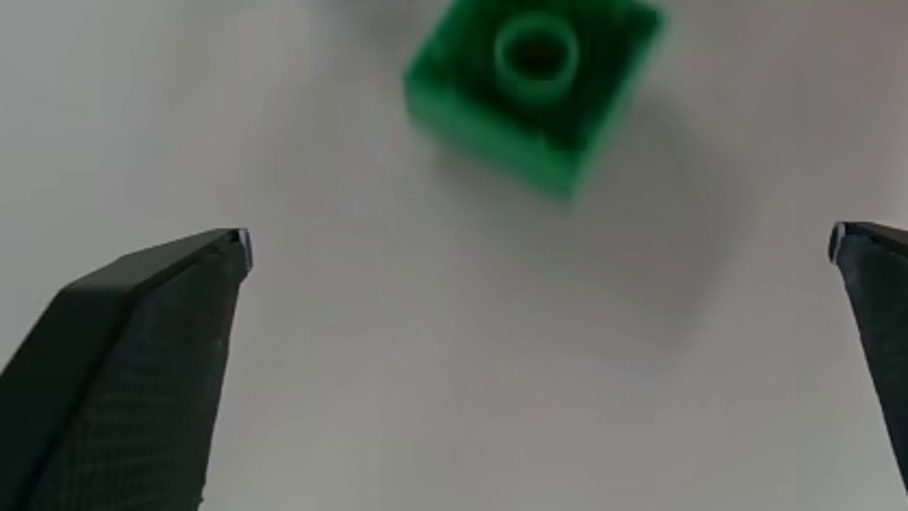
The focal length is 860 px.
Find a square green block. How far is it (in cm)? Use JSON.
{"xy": [524, 75], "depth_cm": 14.1}
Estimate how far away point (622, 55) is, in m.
0.141
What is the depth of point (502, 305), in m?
0.145
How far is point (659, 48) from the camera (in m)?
0.161
